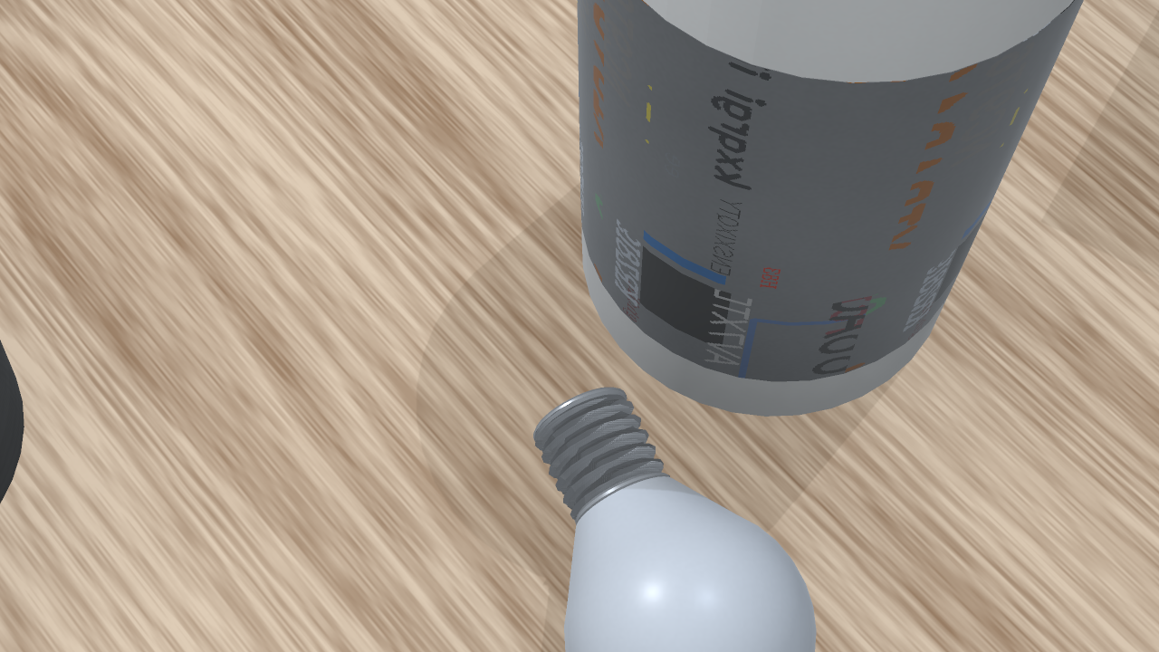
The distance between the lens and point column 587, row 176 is 9.4 inches.
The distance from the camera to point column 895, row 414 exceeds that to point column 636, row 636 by 2.0 inches.
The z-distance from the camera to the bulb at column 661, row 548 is 8.6 inches.
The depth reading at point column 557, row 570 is 10.0 inches.
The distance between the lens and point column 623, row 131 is 8.2 inches.
